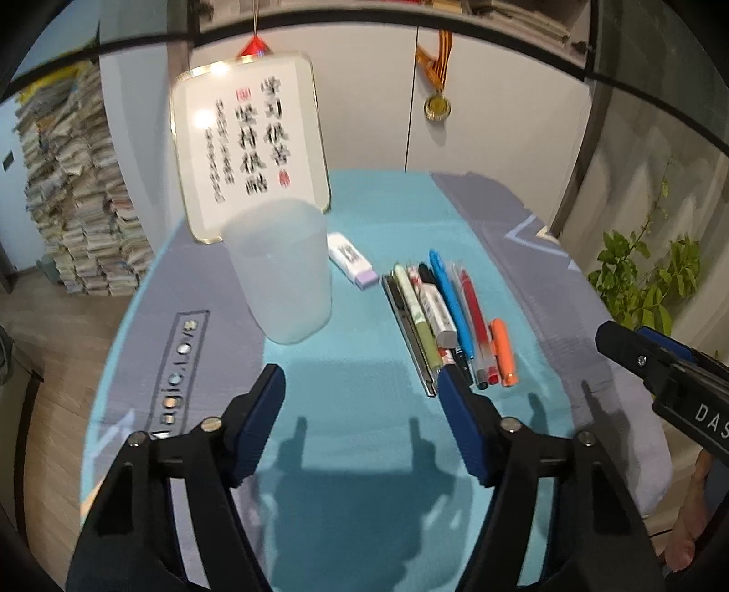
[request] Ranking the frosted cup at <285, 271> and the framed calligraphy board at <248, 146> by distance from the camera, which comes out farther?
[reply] The more distant is the framed calligraphy board.
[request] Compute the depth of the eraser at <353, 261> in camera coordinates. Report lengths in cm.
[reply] 27.5 cm from the camera.
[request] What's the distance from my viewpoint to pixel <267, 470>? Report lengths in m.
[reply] It's roughly 0.153 m from the lens.
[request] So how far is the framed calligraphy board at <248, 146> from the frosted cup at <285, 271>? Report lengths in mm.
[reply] About 229 mm, straight-line.
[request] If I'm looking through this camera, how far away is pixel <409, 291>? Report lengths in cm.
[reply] It's roughly 25.6 cm from the lens.
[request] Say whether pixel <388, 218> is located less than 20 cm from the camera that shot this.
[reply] No.
